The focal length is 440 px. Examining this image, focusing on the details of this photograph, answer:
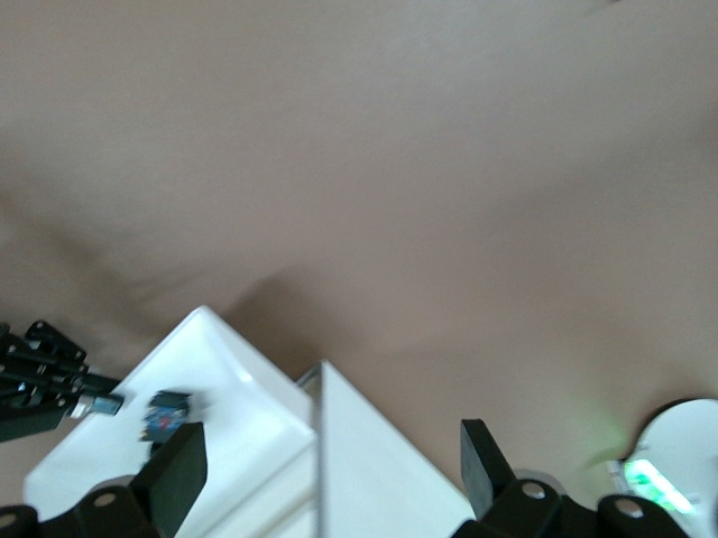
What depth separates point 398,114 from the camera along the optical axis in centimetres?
45.4

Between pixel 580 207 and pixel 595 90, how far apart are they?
12.7cm

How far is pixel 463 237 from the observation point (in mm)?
494

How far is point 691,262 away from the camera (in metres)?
0.525

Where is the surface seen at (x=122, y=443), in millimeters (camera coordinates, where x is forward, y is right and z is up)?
(434, -241, -174)

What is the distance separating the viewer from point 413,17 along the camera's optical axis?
0.431 metres

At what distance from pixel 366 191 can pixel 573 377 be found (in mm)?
359

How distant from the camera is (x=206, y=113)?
17.29 inches

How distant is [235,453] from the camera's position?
0.449 meters

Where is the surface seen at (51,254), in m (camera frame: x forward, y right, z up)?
(0.461, -0.333, 0.017)

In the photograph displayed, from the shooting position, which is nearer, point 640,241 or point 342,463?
point 342,463

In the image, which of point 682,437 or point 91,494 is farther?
point 682,437

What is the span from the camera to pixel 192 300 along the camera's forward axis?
19.18 inches

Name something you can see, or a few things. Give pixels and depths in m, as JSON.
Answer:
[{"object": "drawer", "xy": [224, 369], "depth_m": 0.424}, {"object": "button", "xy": [166, 416], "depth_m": 0.403}]

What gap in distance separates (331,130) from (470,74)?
6.14 inches

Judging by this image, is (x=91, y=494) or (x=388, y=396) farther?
(x=388, y=396)

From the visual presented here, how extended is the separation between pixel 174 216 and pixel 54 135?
5.43 inches

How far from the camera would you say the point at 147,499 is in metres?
0.112
